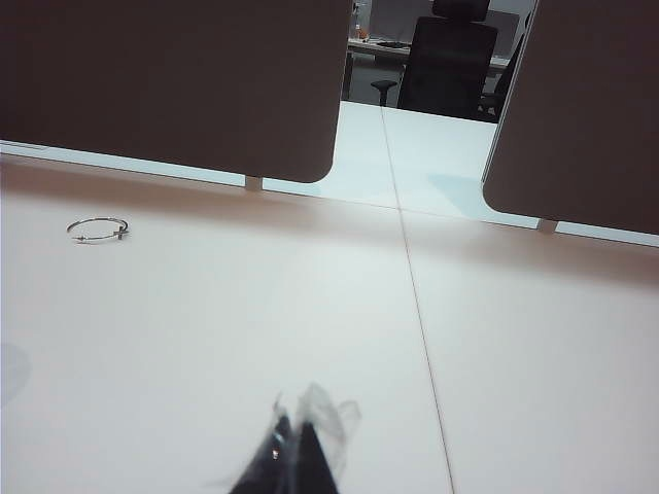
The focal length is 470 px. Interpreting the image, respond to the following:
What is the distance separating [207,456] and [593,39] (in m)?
0.556

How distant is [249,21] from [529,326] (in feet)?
1.408

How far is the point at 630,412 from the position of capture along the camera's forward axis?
13.66 inches

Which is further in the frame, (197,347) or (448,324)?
(448,324)

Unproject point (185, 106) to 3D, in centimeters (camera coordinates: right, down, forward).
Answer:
(-18.3, -17.0, 56.2)

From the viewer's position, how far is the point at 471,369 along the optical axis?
0.365m

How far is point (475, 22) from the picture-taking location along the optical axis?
2615 mm

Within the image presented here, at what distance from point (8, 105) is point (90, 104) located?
0.101 meters

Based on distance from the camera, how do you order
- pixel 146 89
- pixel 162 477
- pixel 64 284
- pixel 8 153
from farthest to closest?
1. pixel 8 153
2. pixel 146 89
3. pixel 64 284
4. pixel 162 477

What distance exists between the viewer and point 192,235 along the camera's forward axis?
501mm

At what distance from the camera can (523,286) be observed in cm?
49.6

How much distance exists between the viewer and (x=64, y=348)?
0.332m

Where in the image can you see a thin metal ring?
(98, 230)

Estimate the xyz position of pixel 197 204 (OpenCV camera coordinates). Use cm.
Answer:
(-17.2, -5.4, 57.2)

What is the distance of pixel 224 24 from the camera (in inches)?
20.33

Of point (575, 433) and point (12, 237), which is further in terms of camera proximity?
point (12, 237)

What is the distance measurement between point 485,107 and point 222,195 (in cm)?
258.9

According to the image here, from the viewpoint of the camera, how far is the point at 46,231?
0.472 meters
